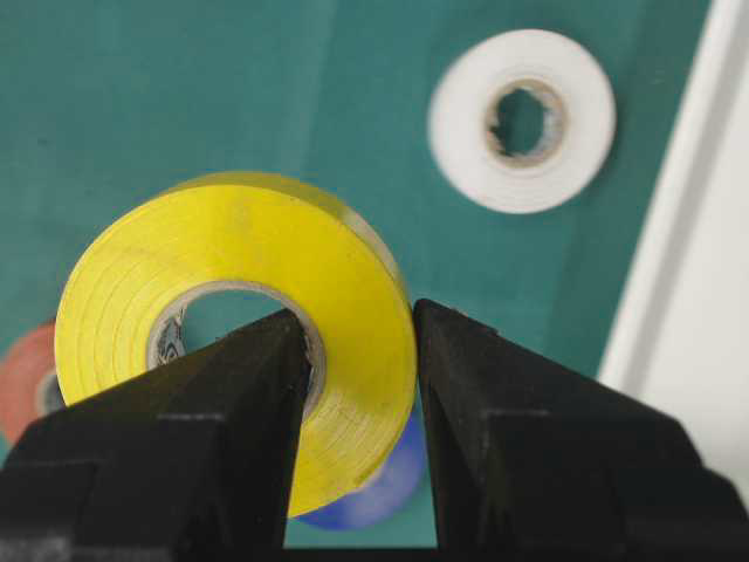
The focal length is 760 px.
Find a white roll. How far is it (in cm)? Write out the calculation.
Pixel: (542, 63)
Edges: (456, 187), (589, 54)
Size in pixels = √((589 − 456)² + (187 − 54)²) = 188 px
Actual size ≈ 7.7 cm
Depth = focal length × actual size / size in pixels = 760 × 7.7 / 188 = 31.1 cm
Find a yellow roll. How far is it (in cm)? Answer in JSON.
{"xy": [272, 234], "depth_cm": 13.6}
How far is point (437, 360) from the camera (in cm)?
12.5
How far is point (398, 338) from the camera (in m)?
0.140
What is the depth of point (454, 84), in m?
0.311
